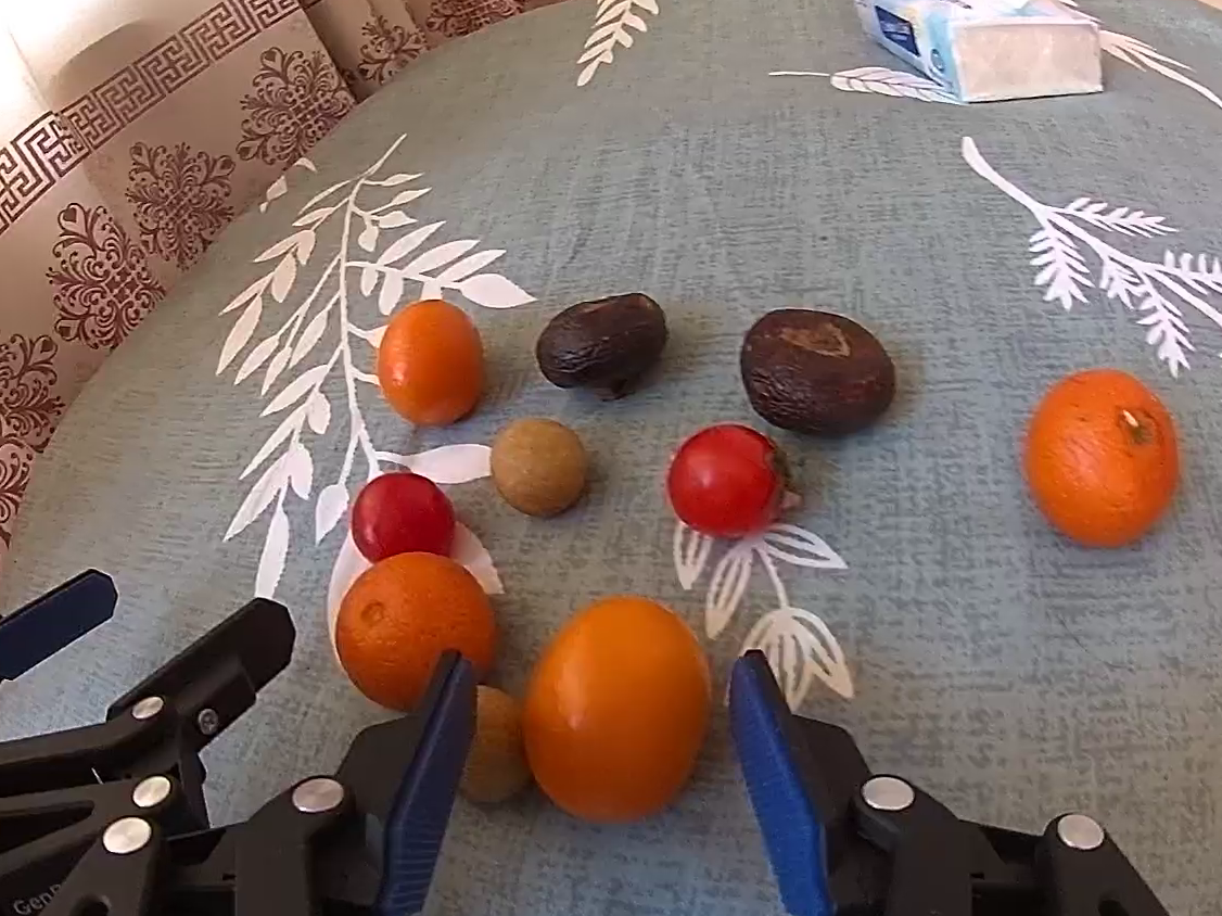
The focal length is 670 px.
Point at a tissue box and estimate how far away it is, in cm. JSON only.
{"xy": [981, 47], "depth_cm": 21.3}
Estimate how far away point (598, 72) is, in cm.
37.1
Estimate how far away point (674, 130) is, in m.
0.288
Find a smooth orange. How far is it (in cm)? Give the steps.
Position in the image: (619, 694)
Endpoints: (530, 677), (701, 741)
Apparent size = sqrt((701 - 530)^2 + (741 - 677)^2) = 183 px
True size ≈ 3.4 cm
Distance = focal length * true size / apparent size = 670 * 3.4 / 183 = 12.4 cm
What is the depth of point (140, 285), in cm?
38.6
